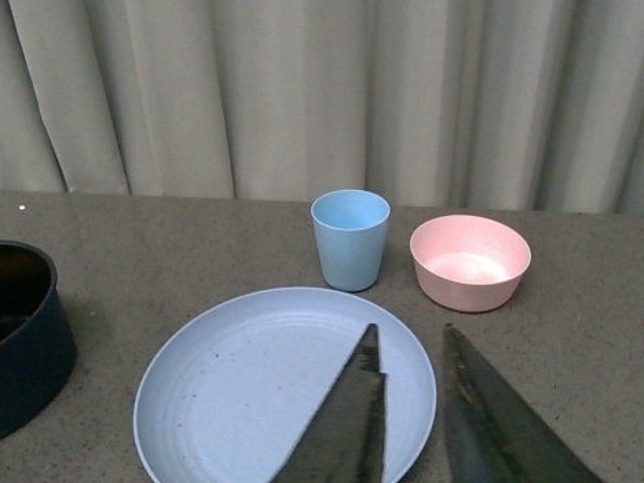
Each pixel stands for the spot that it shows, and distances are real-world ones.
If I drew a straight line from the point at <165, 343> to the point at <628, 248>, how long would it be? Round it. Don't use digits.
fifty-one centimetres
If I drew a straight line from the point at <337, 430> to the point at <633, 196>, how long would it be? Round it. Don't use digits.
seventy-five centimetres
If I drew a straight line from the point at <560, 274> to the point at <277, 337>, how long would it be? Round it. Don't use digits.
thirty-one centimetres
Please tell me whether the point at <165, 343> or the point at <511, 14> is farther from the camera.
the point at <511, 14>
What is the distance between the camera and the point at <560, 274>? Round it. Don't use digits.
fifty-seven centimetres
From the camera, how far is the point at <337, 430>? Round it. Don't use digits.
seven centimetres
